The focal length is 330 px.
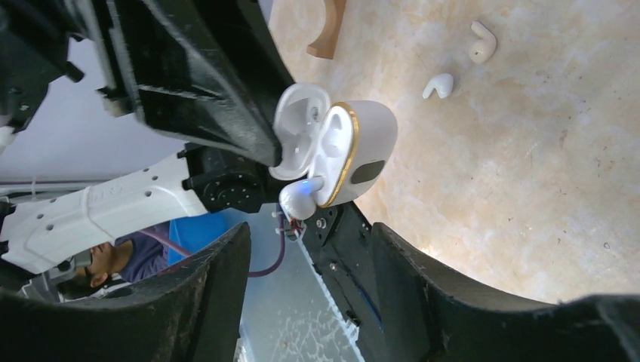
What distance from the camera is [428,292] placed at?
0.075m

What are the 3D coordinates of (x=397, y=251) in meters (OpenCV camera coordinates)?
(0.025, 0.022, 0.105)

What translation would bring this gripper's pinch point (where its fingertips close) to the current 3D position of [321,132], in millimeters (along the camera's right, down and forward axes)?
(5, -43, -5)

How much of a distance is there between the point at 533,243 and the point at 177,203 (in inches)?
13.15

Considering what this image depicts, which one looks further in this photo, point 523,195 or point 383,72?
point 383,72

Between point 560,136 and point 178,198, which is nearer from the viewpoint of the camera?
point 560,136

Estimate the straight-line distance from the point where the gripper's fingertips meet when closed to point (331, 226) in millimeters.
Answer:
245

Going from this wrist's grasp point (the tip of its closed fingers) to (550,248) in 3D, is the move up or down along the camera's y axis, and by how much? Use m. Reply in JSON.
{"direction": "down", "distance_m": 0.020}

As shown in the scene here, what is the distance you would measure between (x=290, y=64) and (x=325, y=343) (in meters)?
0.395

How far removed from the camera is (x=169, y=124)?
0.169m

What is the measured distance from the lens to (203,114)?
6.29 inches

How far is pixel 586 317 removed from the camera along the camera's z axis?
0.117 ft

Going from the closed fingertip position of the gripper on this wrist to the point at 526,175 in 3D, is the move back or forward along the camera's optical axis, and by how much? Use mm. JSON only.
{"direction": "forward", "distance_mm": 62}

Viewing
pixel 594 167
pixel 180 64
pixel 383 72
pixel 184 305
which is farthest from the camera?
pixel 383 72

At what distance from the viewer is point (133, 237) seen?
5.055ft

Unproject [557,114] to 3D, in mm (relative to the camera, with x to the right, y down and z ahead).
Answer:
(142, -41, 194)

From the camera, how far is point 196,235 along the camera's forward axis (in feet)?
2.335

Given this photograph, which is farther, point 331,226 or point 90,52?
point 90,52

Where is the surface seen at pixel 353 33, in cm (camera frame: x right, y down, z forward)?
(3.7, -16.4, 35.7)

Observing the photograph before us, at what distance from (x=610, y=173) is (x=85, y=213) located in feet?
1.431

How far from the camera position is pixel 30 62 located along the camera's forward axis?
19.9cm

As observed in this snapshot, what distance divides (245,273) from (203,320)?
49 mm

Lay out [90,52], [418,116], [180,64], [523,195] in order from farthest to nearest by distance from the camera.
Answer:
[90,52]
[418,116]
[523,195]
[180,64]

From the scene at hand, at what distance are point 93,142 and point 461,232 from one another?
25.05 inches

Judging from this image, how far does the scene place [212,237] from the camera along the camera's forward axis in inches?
28.80

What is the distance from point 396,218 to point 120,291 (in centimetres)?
26.8

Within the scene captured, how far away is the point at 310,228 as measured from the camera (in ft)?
1.428
